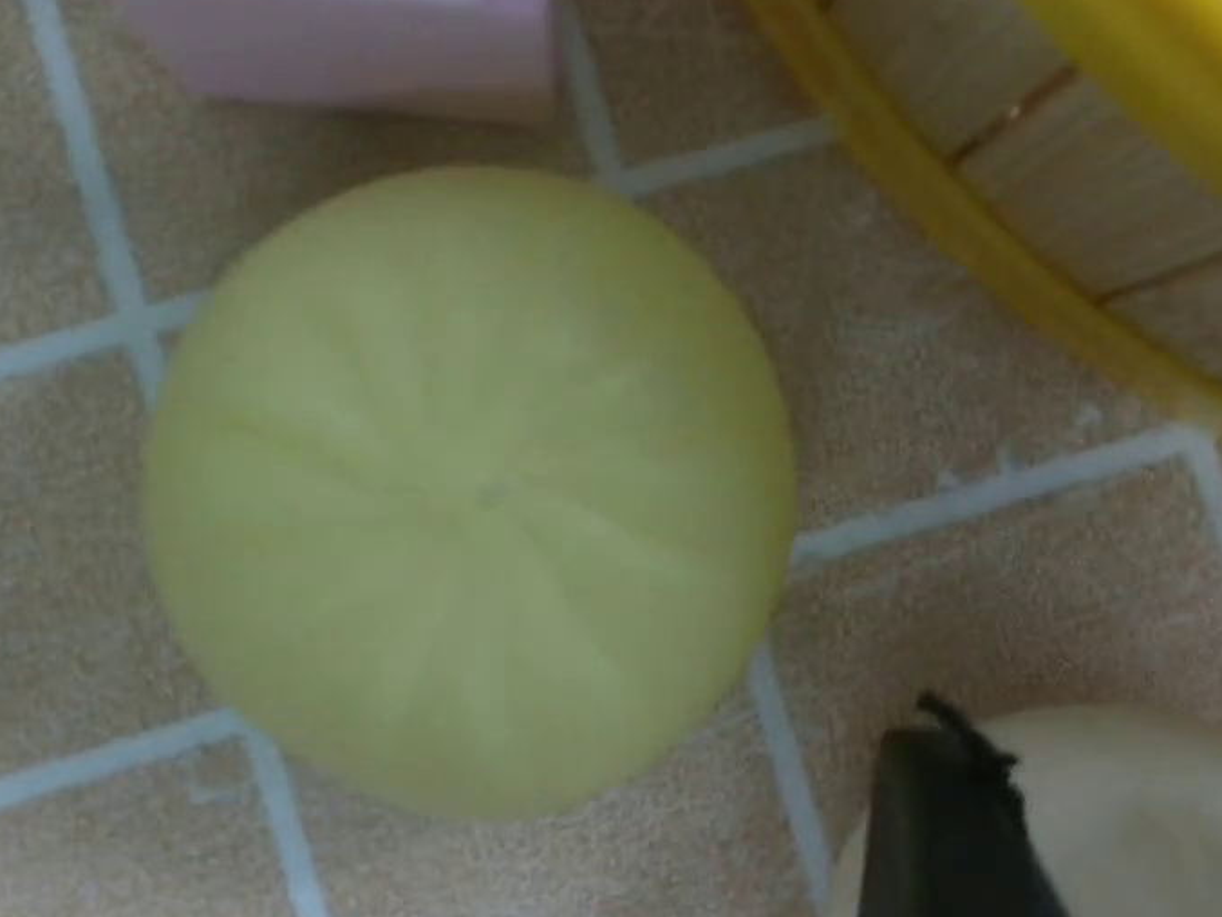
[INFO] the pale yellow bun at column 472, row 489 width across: 54 millimeters
